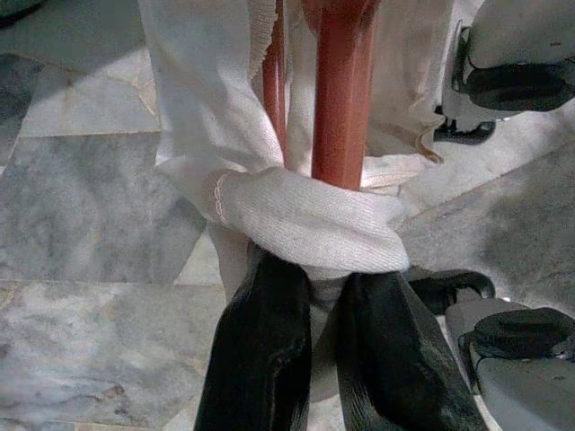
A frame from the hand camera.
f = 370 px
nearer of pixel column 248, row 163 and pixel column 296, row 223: pixel column 296, row 223
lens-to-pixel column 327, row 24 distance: 6.1 centimetres
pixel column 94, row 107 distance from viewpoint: 71.5 centimetres
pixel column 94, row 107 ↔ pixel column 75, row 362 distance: 52.5 centimetres
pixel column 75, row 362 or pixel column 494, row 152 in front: pixel column 494, row 152
